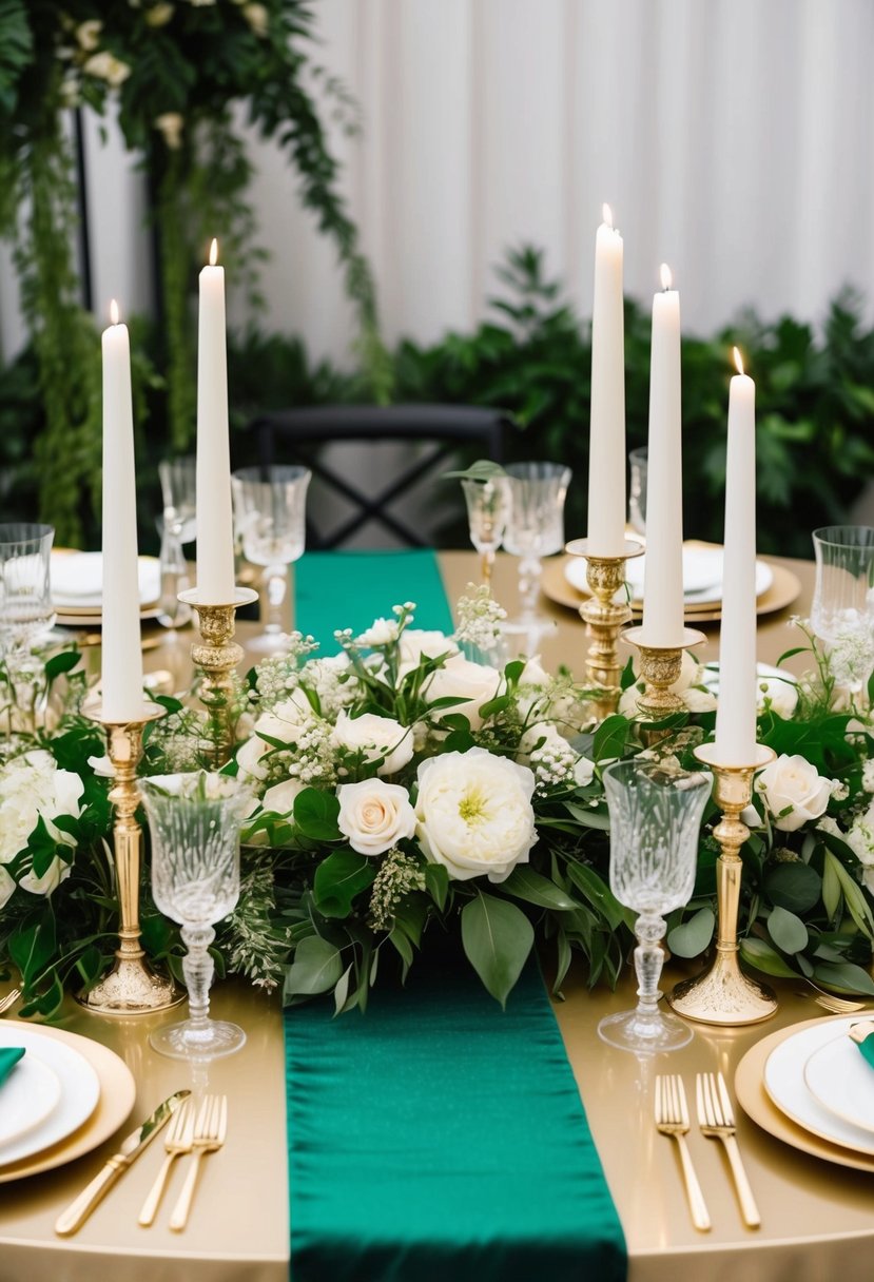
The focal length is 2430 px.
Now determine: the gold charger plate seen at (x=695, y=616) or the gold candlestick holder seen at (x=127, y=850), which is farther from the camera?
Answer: The gold charger plate is the more distant one.
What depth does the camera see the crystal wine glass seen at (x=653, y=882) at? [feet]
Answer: About 6.1 ft from the camera.
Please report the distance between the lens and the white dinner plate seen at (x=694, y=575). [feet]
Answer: It's 9.3 ft away.
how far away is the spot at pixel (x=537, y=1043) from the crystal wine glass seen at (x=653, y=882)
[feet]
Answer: About 0.5 ft.
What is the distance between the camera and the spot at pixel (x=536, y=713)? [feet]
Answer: That's 6.7 ft.
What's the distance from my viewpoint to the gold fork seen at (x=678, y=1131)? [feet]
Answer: Around 5.9 ft.
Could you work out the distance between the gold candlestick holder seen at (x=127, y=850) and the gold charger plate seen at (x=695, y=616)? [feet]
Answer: About 3.3 ft.
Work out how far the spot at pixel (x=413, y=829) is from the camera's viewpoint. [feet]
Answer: About 6.3 ft.
